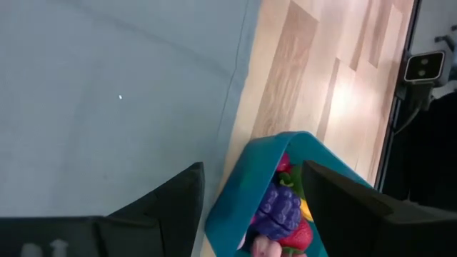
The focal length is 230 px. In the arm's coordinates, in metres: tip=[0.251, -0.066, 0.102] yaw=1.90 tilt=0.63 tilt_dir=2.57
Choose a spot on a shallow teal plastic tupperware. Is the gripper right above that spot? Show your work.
Shallow teal plastic tupperware: pixel (237, 203)
Spot straight below the gripper: (181, 156)
Gap right in the picture ≈ 0.036 m
Gap up in the picture ≈ -0.038 m
Picture right, in the arm's axes = (cos(yaw), sin(yaw)) = (cos(1.90), sin(1.90)) = (-0.323, 0.946)
Picture up, in the arm's axes = (-sin(yaw), cos(yaw)) = (-0.946, -0.323)
Move = gap right × picture right + gap up × picture up = 0.036 × (-0.323, 0.946) + (-0.038) × (-0.946, -0.323) = (0.024, 0.046) m
New position = tip + move = (0.251, -0.066) + (0.024, 0.046) = (0.275, -0.020) m
Distance to move = √(0.024² + 0.046²) = 0.052 m
Lined up (within 0.02 m)? 0.052 ≥ 0.02, so no
